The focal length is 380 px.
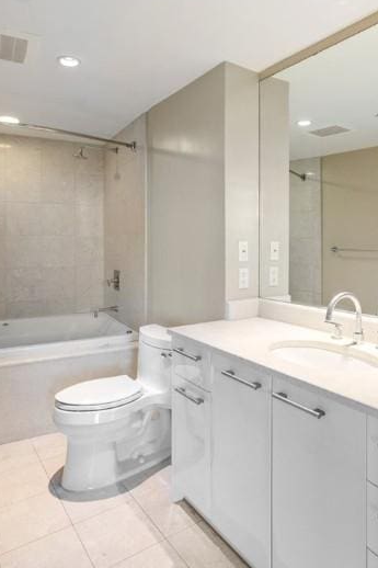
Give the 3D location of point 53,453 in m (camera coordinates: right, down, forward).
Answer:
(-0.83, 1.02, 2.41)

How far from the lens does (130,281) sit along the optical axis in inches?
131

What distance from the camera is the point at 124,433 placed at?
6.83 ft

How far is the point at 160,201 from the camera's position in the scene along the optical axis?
274 cm

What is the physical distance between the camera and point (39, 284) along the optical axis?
3798mm

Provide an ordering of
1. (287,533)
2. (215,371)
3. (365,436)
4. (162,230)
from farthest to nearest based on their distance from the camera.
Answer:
(162,230) > (215,371) > (287,533) > (365,436)

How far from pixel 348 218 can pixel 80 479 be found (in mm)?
1933

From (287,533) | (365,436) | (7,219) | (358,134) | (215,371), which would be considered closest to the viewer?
(365,436)

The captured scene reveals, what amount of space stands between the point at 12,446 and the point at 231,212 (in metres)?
2.01

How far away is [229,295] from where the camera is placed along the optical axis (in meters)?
2.14

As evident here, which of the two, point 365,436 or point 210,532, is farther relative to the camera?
point 210,532

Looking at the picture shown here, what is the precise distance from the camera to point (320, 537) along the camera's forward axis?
1.20m

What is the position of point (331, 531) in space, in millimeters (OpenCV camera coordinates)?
(409, 704, 1160)

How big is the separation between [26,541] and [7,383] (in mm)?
1012

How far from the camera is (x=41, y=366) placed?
2.59 metres

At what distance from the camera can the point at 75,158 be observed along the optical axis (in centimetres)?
384

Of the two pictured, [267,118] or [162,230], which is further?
[162,230]

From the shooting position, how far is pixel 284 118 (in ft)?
6.99

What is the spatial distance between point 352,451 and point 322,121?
1.70m

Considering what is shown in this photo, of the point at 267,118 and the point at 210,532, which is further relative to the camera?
the point at 267,118

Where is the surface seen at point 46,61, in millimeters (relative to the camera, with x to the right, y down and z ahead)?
(-817, -1276, 2062)

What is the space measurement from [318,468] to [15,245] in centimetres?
335

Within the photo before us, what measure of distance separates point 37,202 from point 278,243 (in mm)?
2577
